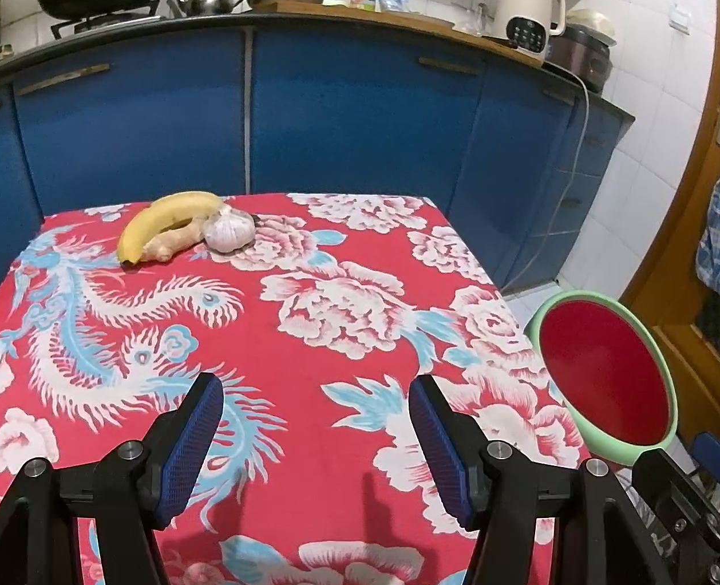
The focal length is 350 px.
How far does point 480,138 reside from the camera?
2.327 feet

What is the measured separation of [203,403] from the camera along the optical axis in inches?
3.65

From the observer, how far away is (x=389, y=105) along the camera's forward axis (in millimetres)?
575

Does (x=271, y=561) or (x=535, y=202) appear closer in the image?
(x=271, y=561)

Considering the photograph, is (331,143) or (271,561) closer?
(271,561)

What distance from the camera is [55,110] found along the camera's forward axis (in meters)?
0.32

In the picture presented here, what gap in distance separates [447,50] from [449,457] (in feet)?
2.25

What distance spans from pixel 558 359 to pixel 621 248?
0.95 m

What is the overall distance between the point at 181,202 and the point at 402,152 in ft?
1.48

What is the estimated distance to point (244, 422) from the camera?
0.21 m

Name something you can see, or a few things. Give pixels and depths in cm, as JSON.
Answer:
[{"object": "banana", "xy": [161, 220], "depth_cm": 33.7}, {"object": "garlic bulb", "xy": [227, 234], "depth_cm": 32.7}, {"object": "red flowered cloth", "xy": [327, 297], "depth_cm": 31.9}]

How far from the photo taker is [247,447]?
20.2 centimetres

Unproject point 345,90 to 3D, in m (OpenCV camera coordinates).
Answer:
(-0.016, -0.339, 0.526)

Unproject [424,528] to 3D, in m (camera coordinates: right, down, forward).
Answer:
(0.044, 0.144, 0.180)

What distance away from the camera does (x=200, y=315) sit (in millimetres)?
278

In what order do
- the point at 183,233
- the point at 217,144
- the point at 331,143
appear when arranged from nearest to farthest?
the point at 183,233
the point at 217,144
the point at 331,143

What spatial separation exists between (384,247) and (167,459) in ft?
1.14

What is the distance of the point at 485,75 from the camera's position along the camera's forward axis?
23.65 inches
